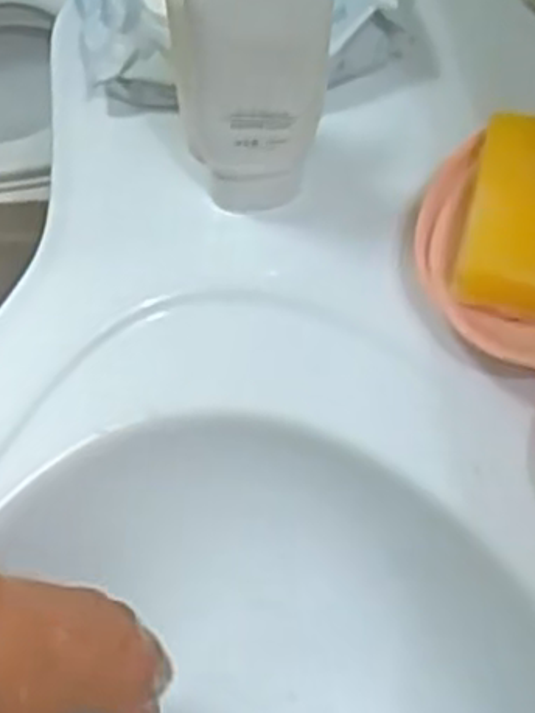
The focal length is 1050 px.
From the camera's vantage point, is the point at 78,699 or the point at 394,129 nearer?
the point at 78,699

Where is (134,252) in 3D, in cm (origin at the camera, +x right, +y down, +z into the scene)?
(-7.5, -5.9, 58.6)

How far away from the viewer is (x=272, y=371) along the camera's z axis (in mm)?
561

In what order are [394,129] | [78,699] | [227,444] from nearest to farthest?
[78,699] < [227,444] < [394,129]

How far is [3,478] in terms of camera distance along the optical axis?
54.1 cm

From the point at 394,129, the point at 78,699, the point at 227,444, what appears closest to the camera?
the point at 78,699

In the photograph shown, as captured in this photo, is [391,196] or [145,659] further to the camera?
[391,196]

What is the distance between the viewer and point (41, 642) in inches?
17.20

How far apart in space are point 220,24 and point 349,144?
0.581 feet

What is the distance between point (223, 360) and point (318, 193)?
0.12 meters

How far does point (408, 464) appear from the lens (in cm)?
54.8

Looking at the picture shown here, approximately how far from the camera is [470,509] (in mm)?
544

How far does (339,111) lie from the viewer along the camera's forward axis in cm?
62.6

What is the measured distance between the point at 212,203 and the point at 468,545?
226mm

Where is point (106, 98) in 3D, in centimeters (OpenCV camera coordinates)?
(-9.7, -15.6, 61.6)

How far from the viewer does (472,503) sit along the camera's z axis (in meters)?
0.55

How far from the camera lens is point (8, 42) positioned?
4.192 ft

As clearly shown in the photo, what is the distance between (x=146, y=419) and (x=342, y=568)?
12.7 centimetres

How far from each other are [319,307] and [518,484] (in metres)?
0.13

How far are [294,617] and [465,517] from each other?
10.9 centimetres

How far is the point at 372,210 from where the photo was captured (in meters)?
0.60

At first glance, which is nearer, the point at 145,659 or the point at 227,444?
the point at 145,659

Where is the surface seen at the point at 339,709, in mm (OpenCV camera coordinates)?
(35, 180, 588)
